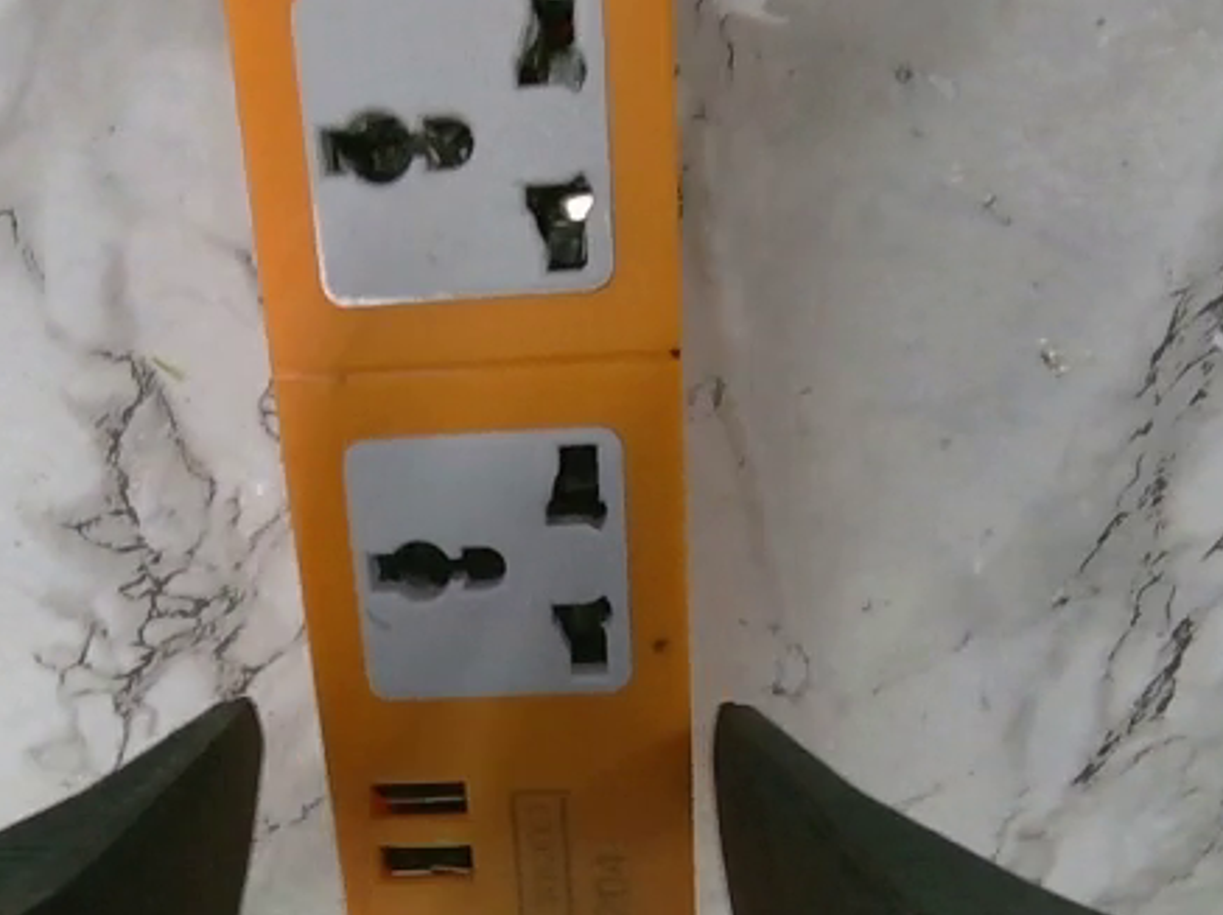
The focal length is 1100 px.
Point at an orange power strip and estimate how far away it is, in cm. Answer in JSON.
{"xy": [454, 68], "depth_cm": 11.9}
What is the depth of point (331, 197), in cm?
12.5
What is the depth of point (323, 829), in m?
0.187
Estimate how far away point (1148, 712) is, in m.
0.167
